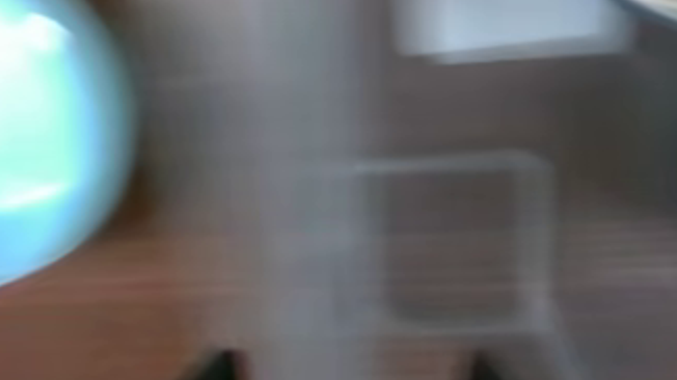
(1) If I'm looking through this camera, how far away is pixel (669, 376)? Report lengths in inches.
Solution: Roughly 11.3 inches from the viewpoint.
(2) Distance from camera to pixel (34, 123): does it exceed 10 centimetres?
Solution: yes
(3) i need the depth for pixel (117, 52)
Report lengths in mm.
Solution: 257 millimetres.
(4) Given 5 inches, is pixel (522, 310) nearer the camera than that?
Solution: no
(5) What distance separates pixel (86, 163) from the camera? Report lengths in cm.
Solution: About 23.4 centimetres.
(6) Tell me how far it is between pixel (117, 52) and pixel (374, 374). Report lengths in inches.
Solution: About 6.7 inches apart.
